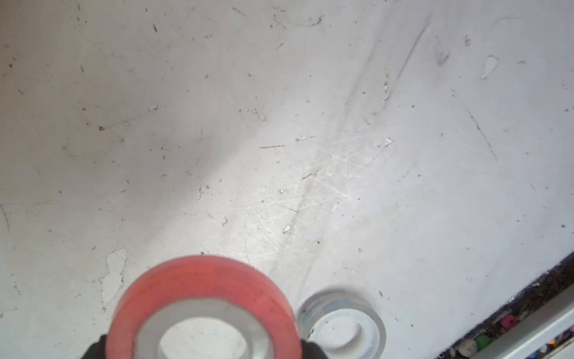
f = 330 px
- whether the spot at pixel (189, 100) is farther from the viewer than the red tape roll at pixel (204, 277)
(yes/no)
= yes
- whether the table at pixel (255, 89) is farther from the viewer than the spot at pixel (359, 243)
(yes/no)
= no
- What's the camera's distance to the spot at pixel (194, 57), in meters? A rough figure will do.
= 0.15
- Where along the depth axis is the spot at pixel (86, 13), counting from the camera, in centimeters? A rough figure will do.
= 13
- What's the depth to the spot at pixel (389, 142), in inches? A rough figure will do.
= 7
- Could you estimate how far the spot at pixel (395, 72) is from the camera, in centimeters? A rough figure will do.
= 17
